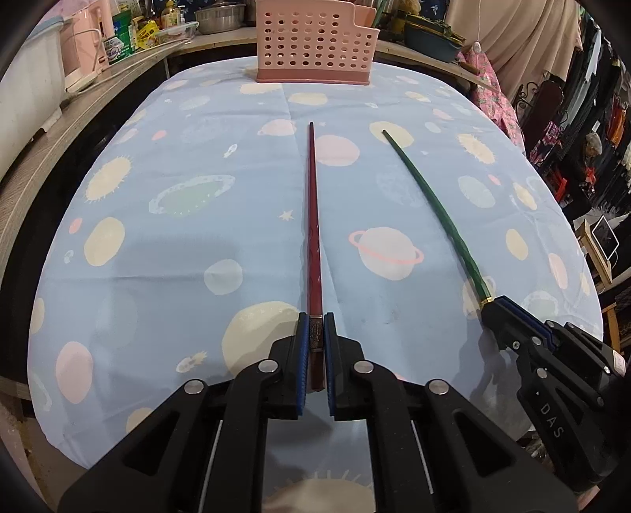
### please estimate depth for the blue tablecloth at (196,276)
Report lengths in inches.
5.4 inches.

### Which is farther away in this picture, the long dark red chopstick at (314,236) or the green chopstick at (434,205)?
The green chopstick.

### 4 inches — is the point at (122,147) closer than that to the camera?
No.

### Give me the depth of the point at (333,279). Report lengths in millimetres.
144 millimetres.

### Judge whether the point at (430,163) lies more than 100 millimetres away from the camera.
Yes.

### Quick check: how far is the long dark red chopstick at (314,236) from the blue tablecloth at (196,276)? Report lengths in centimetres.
7.9 centimetres.

